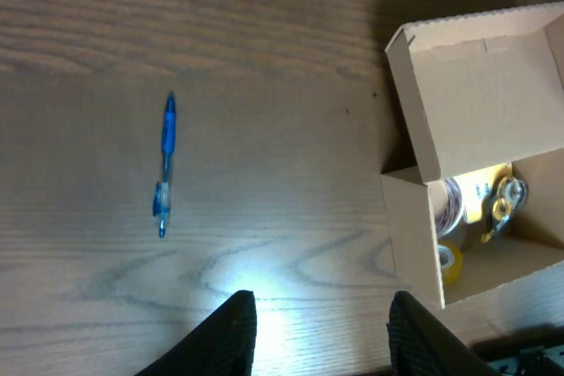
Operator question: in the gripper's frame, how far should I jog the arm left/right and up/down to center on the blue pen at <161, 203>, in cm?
16.1 to the left, 9.3 down
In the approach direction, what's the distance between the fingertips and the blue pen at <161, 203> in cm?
23.2
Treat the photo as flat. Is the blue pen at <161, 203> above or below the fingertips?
above
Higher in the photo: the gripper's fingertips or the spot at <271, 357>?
the gripper's fingertips
